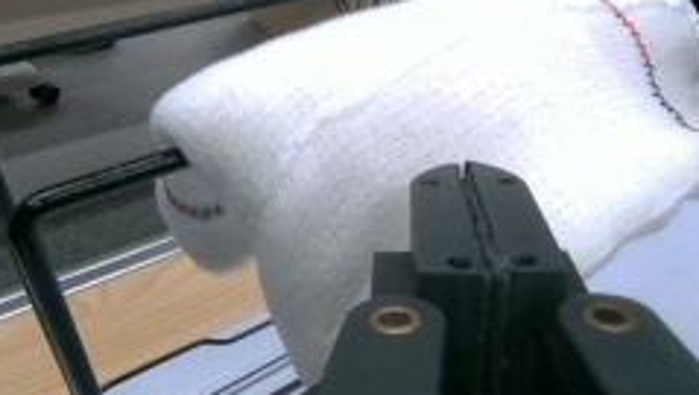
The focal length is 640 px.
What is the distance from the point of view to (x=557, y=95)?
14.0 centimetres

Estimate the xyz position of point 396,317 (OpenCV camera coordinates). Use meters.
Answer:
(0.005, 0.013, 0.070)

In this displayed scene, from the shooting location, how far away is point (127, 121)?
1643 mm

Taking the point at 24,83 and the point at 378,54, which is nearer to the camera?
the point at 378,54

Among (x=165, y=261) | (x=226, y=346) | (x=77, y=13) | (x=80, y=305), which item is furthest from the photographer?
(x=77, y=13)

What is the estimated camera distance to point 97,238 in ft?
4.46

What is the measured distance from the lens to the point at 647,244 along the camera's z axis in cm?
49.1

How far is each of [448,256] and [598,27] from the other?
0.312 feet

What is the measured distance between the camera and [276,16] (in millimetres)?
1950

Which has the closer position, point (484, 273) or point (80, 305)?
point (484, 273)

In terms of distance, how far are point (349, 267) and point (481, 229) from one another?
0.113 feet

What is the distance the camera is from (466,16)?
142 millimetres

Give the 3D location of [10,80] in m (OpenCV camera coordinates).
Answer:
(-0.827, -0.288, 1.606)

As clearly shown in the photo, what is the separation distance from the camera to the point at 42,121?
63.82 inches

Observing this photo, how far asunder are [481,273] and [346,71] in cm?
6.6

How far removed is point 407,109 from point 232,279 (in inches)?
13.87

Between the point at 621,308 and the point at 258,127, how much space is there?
7.6 cm

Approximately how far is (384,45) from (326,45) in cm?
1.2

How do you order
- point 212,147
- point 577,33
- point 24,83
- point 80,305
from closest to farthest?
point 212,147 < point 577,33 < point 80,305 < point 24,83

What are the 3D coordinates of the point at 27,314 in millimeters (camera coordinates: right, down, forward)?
(-211, 77, 435)

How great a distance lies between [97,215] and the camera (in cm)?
141.3

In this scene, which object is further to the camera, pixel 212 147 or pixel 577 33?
pixel 577 33

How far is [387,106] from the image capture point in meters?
0.13
